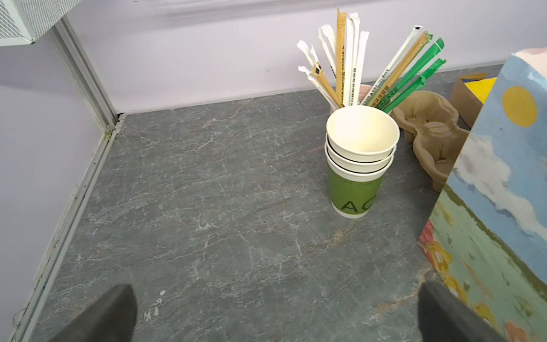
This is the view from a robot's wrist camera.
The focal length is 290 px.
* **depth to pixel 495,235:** 28cm.
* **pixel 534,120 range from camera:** 21cm.
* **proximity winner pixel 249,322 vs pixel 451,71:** Pixel 249,322.
